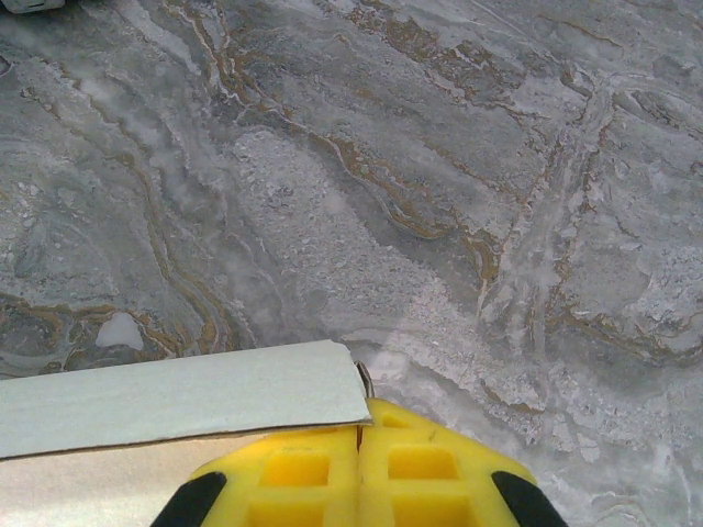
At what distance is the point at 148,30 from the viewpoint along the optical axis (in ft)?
0.80

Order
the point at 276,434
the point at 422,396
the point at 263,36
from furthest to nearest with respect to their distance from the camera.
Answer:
1. the point at 263,36
2. the point at 422,396
3. the point at 276,434

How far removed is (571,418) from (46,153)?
318mm

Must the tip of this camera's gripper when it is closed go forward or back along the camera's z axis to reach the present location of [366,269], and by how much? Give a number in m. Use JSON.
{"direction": "forward", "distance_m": 0.144}

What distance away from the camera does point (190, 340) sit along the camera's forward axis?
0.700 feet

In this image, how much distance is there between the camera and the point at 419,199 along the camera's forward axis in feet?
0.82

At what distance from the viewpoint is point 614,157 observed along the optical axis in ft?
0.93

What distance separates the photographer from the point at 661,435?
0.25 metres

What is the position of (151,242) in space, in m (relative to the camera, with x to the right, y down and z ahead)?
(-0.104, -0.011, 0.220)

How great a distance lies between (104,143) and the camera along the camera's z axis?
22.6 cm

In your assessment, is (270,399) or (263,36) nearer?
(270,399)

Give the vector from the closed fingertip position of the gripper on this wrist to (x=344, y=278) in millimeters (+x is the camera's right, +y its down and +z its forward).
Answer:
(-6, -28, 140)

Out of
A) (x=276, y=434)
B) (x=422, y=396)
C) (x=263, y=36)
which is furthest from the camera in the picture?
(x=263, y=36)

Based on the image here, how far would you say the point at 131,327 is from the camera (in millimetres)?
210

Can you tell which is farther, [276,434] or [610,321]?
[610,321]

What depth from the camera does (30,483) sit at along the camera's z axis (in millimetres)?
82

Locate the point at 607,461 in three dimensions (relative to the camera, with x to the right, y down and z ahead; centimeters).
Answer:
(14.3, 11.1, 23.8)

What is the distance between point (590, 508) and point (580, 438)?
36 mm

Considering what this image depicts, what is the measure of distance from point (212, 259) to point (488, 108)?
0.19 m

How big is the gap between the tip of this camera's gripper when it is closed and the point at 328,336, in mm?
133

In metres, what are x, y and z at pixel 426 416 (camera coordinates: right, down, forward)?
(0.039, 0.081, 0.226)

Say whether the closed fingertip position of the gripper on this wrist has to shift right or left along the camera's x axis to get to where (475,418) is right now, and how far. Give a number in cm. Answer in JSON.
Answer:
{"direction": "right", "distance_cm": 6.5}

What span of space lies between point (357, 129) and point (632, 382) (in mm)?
221

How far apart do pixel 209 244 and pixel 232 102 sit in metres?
0.08

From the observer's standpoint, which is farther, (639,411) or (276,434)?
(639,411)

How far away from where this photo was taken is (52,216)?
21.4cm

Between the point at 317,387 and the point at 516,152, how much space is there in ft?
0.78
